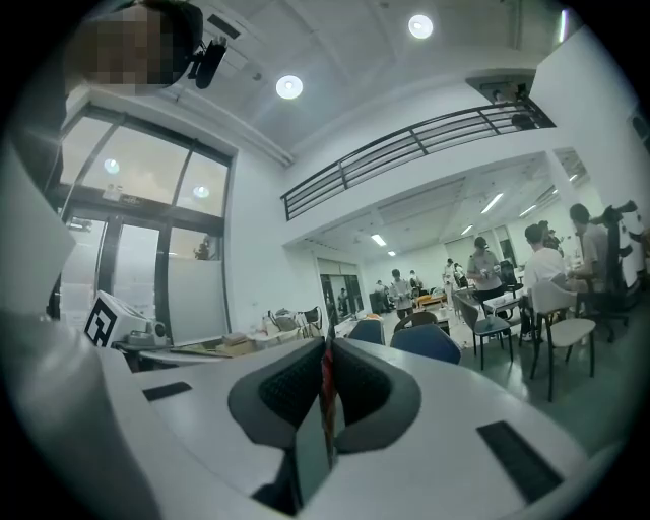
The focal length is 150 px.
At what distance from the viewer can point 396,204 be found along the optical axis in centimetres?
304.1

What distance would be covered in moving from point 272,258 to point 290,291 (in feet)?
2.831

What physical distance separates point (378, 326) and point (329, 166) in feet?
10.929

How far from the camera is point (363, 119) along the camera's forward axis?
2.964 meters

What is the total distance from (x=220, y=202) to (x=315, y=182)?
217.2 cm

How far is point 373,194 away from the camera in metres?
2.489

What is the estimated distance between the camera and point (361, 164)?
288.8cm

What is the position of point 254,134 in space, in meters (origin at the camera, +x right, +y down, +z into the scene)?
(-1.876, -3.226, 3.029)

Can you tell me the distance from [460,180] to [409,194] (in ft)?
4.208

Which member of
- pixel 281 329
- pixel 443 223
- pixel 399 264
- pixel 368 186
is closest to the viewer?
pixel 281 329

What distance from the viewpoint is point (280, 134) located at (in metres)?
3.325

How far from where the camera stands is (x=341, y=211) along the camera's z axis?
2776 mm

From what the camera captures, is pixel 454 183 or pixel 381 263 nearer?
pixel 454 183

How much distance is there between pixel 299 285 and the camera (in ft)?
12.095

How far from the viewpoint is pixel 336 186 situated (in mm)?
2989

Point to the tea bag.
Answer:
(323, 406)

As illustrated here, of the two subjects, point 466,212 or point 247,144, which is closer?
point 247,144

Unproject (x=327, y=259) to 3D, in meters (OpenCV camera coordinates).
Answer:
(-0.028, -0.069, 5.453)
